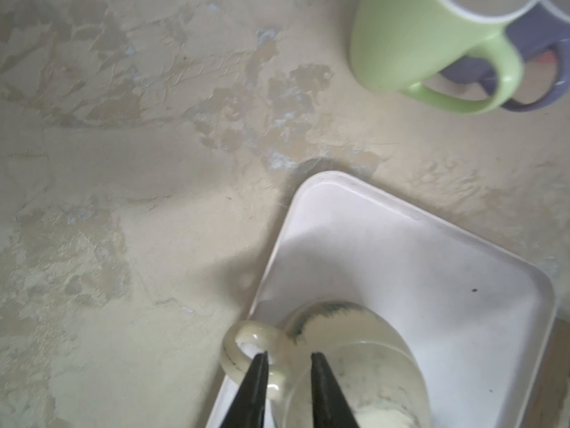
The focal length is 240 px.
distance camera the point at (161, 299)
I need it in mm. 201 mm
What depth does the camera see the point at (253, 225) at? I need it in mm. 206 mm
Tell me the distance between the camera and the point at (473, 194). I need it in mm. 225 mm
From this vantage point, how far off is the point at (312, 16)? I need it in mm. 205 mm
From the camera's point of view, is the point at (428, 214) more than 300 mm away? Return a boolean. false
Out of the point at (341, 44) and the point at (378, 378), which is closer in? the point at (378, 378)
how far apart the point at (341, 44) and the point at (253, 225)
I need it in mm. 169 mm
